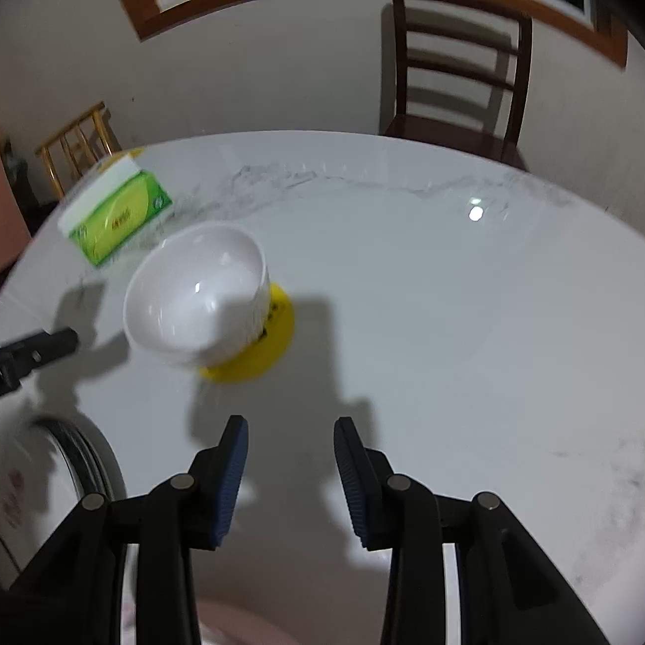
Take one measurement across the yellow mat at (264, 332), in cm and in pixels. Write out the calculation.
Actual span ≈ 8.7 cm
Endpoints: (222, 384), (291, 301)
Span in pixels = sqrt((291 - 222)^2 + (384 - 301)^2) = 108 px
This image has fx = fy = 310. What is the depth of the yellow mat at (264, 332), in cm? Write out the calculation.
Distance from the camera = focal length * actual span / span in pixels = 310 * 8.7 / 108 = 25.0 cm
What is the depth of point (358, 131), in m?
0.808
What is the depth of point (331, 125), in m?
0.814
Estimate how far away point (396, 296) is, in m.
0.234
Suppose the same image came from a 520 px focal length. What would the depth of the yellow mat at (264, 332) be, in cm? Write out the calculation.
Distance from the camera = focal length * actual span / span in pixels = 520 * 8.7 / 108 = 41.9 cm
